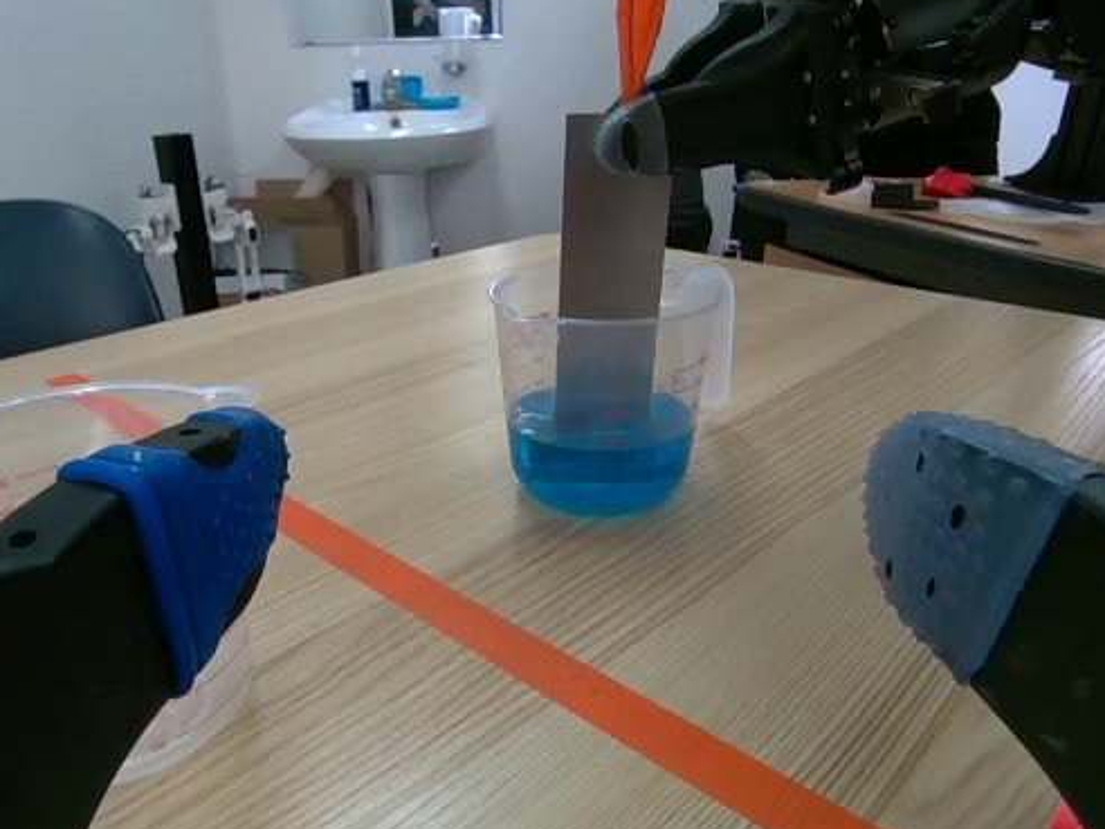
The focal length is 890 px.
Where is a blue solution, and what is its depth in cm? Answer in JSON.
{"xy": [616, 468], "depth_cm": 35.1}
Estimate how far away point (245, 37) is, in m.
2.40
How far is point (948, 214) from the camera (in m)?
0.91
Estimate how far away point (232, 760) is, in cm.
24.1
